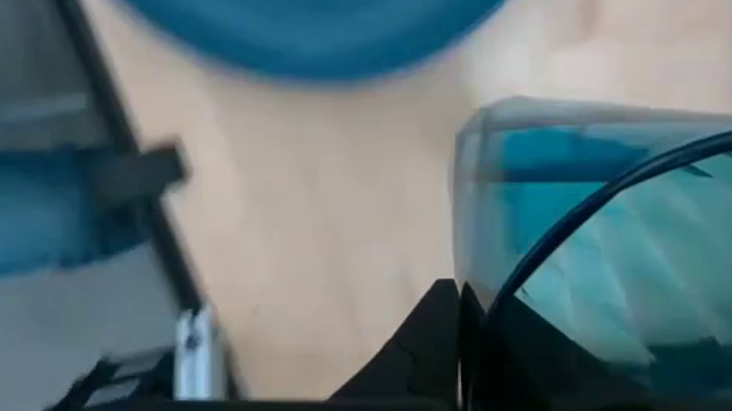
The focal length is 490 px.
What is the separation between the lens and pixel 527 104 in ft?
0.90

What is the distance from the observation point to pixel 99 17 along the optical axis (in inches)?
10.61

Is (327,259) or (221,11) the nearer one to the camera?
(221,11)

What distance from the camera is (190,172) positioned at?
0.948ft

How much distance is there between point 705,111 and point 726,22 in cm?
5.0

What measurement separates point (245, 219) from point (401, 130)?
10.5 cm

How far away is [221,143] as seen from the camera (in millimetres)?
284

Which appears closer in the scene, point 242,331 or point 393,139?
point 393,139

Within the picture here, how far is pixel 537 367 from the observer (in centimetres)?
6.3

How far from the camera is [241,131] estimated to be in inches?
11.12

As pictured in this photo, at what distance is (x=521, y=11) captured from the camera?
26.2 centimetres

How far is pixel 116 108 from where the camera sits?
28.1 cm

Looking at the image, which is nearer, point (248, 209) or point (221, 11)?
point (221, 11)

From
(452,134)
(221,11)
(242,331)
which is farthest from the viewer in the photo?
(242,331)

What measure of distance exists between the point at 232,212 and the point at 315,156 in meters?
0.06

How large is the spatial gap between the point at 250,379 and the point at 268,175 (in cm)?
13.5

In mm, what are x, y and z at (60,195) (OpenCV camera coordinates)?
(-176, -6, 297)

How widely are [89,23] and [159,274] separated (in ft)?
0.47

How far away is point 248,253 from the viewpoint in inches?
11.85

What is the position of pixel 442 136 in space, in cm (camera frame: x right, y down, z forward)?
(4.4, -4.0, 28.0)

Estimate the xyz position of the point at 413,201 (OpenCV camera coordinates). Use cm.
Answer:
(2.8, -0.2, 28.9)

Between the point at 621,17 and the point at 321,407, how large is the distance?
294 millimetres

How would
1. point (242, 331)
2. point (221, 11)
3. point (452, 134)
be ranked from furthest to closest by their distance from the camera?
point (242, 331)
point (452, 134)
point (221, 11)
